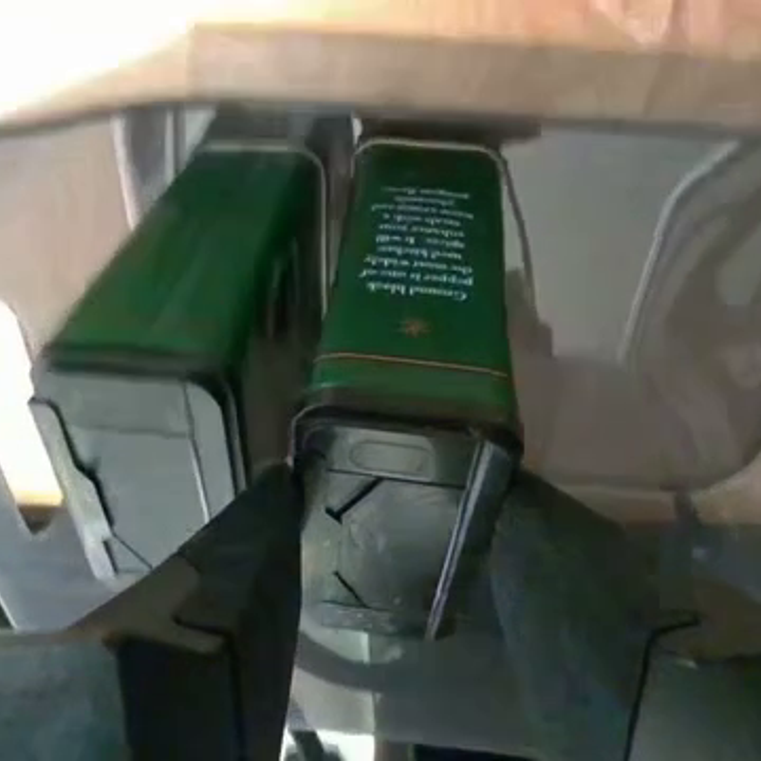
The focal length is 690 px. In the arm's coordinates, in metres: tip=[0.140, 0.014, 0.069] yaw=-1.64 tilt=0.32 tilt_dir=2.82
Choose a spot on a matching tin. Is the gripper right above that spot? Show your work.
Matching tin: at (182, 286)
Where the gripper would land: (390, 506)
Offset right in the image: about -0.034 m
Offset up in the image: about 0.029 m
Image right, in the arm's axes = (cos(yaw), sin(yaw)) = (cos(-1.64), sin(-1.64)) = (-0.069, -0.998)
Image up, in the arm's axes = (-sin(yaw), cos(yaw)) = (0.998, -0.069)
Move = offset right * image right + offset up * image up = -0.034 * (-0.069, -0.998) + 0.029 * (0.998, -0.069) = (0.031, 0.032) m
Target = tip + move = (0.140, 0.014) + (0.031, 0.032) = (0.171, 0.046) m
Distance to move = sqrt(0.031^2 + 0.032^2) = 0.045 m
Lined up (within 0.02 m)? 0.045 >= 0.02, so no
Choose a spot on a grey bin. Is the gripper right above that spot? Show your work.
Grey bin: at (745, 362)
Where the gripper would land: (390, 506)
Offset right in the image: about 0.093 m
Offset up in the image: about -0.022 m, after correcting for the viewing angle (in raw pixels, the point is above the landing spot)
Image right, in the arm's axes = (cos(yaw), sin(yaw)) = (cos(-1.64), sin(-1.64)) = (-0.069, -0.998)
Image up, in the arm's axes = (-sin(yaw), cos(yaw)) = (0.998, -0.069)
Move = offset right * image right + offset up * image up = 0.093 * (-0.069, -0.998) + (-0.022) * (0.998, -0.069) = (-0.028, -0.091) m
Target = tip + move = (0.140, 0.014) + (-0.028, -0.091) = (0.112, -0.077) m
Distance to move = sqrt((-0.028)^2 + (-0.091)^2) = 0.095 m
Lined up (within 0.02 m)? 0.095 >= 0.02, so no
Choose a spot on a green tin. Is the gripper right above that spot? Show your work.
Green tin: at (411, 297)
Where the gripper would land: (390, 506)
Offset right in the image: about 0.002 m
Offset up in the image: about 0.029 m
Image right, in the arm's axes = (cos(yaw), sin(yaw)) = (cos(-1.64), sin(-1.64)) = (-0.069, -0.998)
Image up, in the arm's axes = (-sin(yaw), cos(yaw)) = (0.998, -0.069)
Move = offset right * image right + offset up * image up = 0.002 * (-0.069, -0.998) + 0.029 * (0.998, -0.069) = (0.029, -0.004) m
Target = tip + move = (0.140, 0.014) + (0.029, -0.004) = (0.169, 0.010) m
Distance to move = sqrt(0.029^2 + (-0.004)^2) = 0.029 m
Lined up (within 0.02 m)? 0.029 >= 0.02, so no
